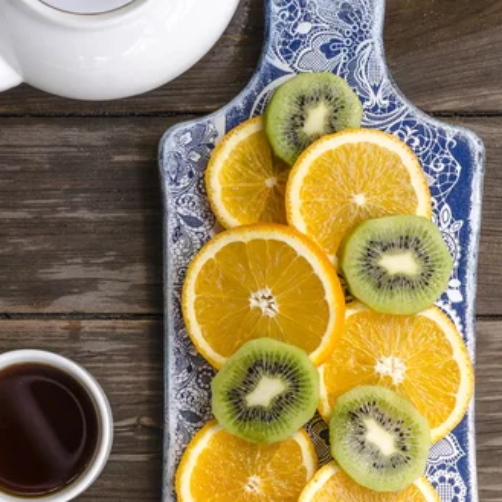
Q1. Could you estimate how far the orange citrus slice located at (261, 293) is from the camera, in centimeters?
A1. Approx. 69.6 centimetres

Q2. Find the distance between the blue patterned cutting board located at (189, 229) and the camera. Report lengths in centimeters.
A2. Approx. 72.5 centimetres

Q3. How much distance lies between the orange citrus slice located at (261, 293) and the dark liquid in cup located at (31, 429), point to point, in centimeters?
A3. Approx. 12.5 centimetres

